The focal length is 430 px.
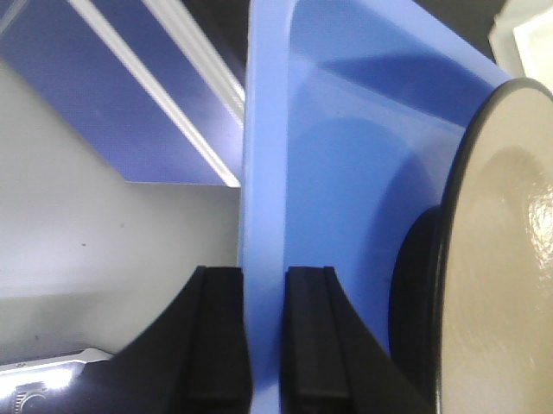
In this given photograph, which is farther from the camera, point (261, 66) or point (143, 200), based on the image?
point (143, 200)

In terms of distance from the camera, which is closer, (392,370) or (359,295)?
(392,370)

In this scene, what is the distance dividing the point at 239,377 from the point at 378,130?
16.6 cm

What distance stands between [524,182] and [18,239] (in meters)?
1.021

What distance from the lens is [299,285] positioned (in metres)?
0.100

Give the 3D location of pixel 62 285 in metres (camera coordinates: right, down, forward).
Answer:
(-0.481, 0.228, 1.017)

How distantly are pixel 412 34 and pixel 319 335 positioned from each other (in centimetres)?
15.5

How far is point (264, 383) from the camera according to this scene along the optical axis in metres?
0.108

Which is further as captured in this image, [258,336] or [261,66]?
[261,66]

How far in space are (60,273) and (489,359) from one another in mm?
1017

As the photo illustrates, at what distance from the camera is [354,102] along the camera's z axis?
0.680 feet

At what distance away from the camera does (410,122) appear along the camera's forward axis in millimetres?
234

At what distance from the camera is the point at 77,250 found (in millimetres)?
1043

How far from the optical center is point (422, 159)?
0.783 feet

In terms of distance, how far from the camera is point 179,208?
1.219m

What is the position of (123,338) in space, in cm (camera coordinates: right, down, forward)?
(-36.8, 38.8, 111.1)

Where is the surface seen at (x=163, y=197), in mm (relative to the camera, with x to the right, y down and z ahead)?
(-286, 26, 1187)

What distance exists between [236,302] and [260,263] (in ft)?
0.065

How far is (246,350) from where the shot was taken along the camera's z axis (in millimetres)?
82

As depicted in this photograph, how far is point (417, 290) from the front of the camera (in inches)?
7.57

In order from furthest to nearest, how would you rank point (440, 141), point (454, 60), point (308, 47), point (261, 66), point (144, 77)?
point (144, 77), point (440, 141), point (454, 60), point (308, 47), point (261, 66)

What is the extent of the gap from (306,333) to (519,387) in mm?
193

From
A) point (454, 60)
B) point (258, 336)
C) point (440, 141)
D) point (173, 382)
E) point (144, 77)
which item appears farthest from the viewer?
point (144, 77)
